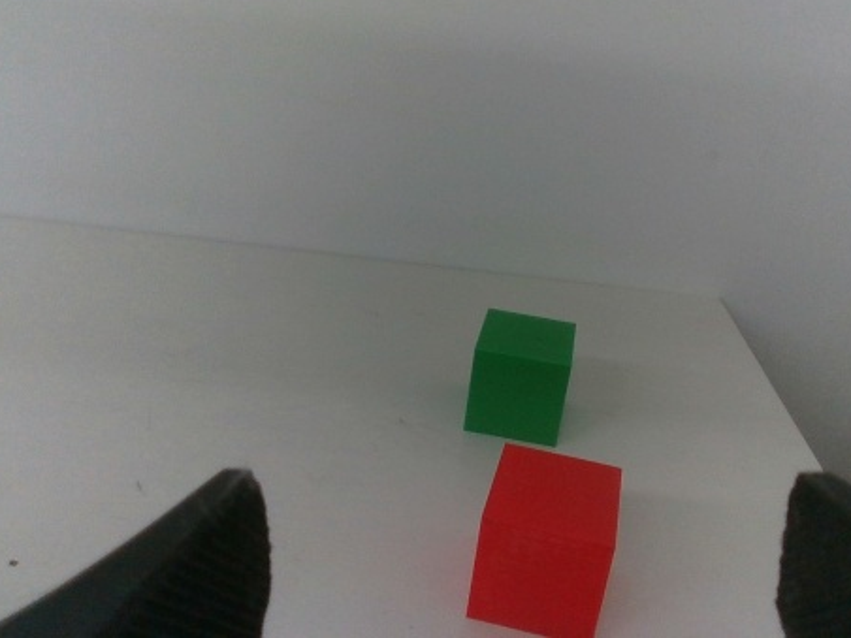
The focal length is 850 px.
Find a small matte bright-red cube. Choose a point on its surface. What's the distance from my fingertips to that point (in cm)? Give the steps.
Where the fingertips would meet: at (525, 533), depth: about 11.9 cm
Small matte bright-red cube: at (543, 542), depth: about 30.9 cm
Ahead = object depth - fingertip depth = 30.9 - 11.9 = 19.0 cm
Right of the fingertips: about 1.8 cm
Down from the fingertips: about 5.5 cm
Straight-line distance = sqrt(ahead^2 + right^2 + down^2) = sqrt(19.0^2 + 1.8^2 + 5.5^2) = 19.9 cm
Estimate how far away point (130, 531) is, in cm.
35.8
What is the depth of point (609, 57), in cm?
60.1
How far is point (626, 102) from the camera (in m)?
0.61
